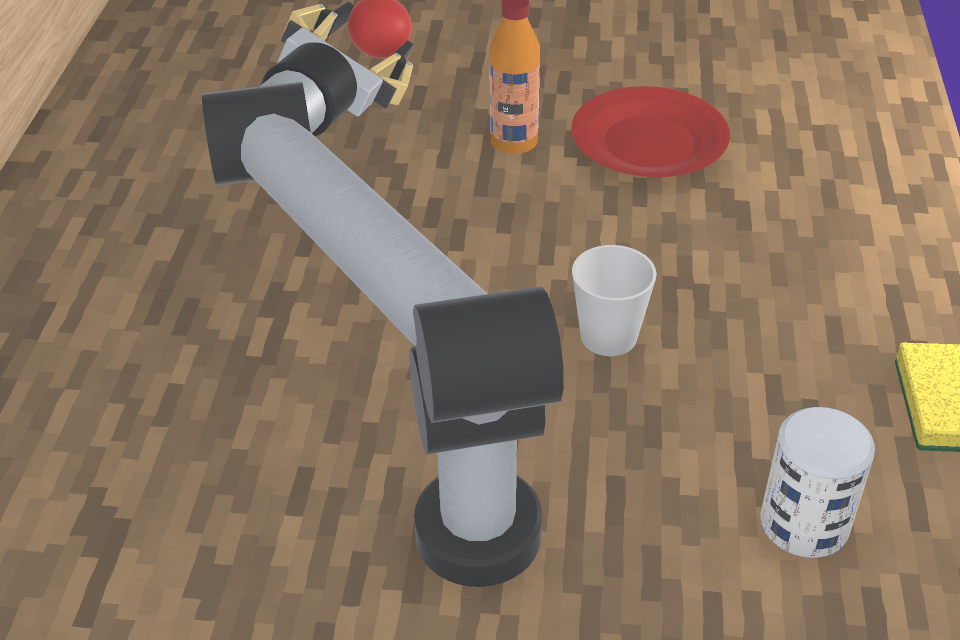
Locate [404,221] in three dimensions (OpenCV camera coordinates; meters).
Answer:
(-0.056, -0.073, 0.933)

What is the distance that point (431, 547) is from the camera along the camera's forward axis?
1.006m

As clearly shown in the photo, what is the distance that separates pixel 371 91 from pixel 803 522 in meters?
0.559

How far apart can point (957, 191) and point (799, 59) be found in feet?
0.991

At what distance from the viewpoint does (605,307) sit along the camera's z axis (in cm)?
115.1

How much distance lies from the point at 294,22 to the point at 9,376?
43.7cm

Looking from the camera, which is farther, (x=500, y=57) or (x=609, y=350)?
(x=500, y=57)

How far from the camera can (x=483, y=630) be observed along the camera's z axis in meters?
0.987

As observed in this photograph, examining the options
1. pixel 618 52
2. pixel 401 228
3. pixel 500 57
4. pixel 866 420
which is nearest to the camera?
pixel 401 228

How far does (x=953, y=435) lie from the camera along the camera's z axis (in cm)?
109.9

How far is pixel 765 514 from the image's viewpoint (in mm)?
1040

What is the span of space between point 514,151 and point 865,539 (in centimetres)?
61.8

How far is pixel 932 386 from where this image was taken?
3.732 ft

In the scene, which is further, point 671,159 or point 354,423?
point 671,159

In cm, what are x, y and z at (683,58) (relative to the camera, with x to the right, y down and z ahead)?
(25.9, -33.3, 159.5)

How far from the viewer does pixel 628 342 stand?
3.929 ft

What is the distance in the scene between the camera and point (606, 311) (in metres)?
1.155
